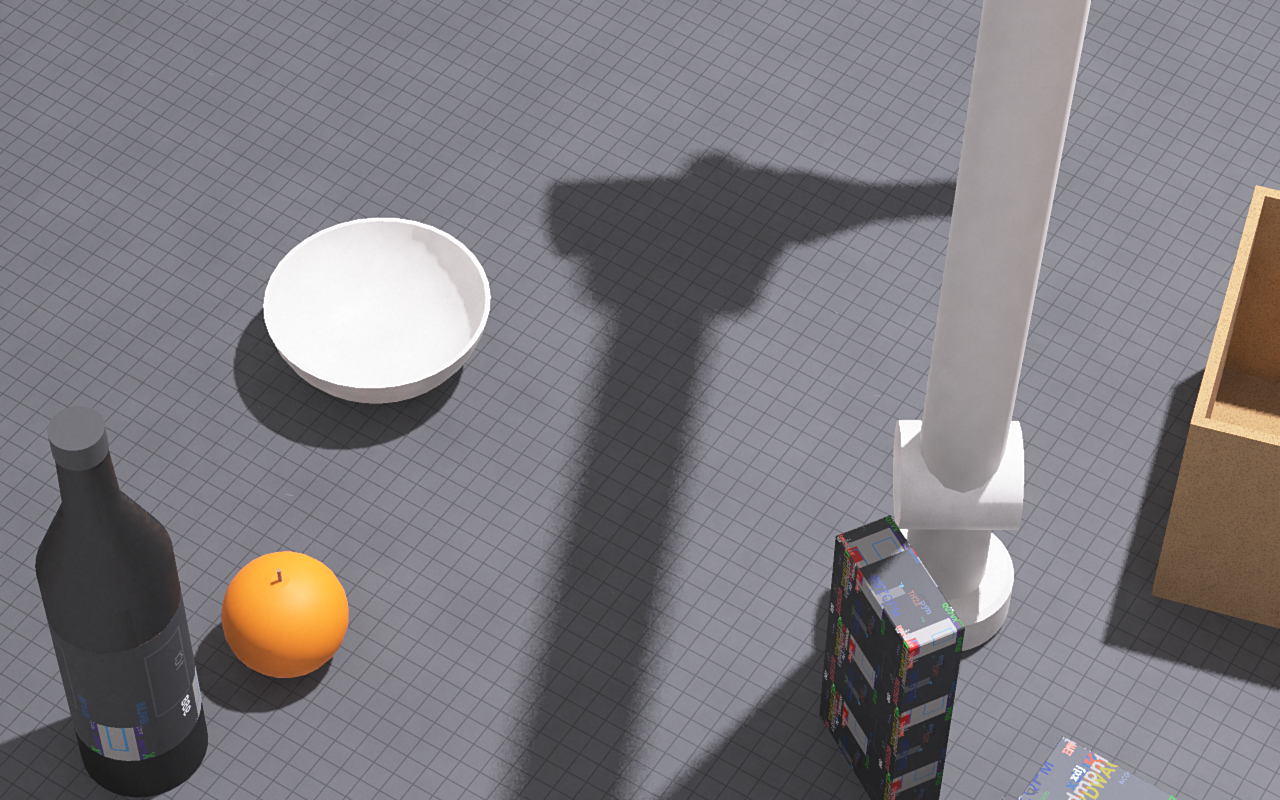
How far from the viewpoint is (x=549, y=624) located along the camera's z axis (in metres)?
1.895

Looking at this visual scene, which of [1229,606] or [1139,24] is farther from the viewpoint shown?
[1139,24]

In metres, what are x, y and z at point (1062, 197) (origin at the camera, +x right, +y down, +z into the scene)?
(0.293, -0.140, 2.127)

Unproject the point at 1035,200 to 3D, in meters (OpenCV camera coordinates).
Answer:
(0.201, -0.101, 1.557)

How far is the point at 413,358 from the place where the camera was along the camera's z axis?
202.6 centimetres

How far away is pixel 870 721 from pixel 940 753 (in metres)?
0.044

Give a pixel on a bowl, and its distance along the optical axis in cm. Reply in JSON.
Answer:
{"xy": [377, 309], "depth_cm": 205.1}

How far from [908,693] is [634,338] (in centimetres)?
42.7

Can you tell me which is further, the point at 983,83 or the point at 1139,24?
the point at 1139,24

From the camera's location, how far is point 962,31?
87.82 inches

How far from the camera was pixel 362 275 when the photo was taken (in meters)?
2.052

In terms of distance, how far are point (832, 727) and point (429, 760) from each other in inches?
9.51

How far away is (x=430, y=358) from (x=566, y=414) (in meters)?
0.100

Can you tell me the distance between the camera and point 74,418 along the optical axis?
63.39 inches

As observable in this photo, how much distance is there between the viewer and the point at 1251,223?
1.881m

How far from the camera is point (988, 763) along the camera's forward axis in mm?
1833

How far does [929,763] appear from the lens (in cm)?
177.1

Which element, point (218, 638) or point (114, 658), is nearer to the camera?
point (114, 658)
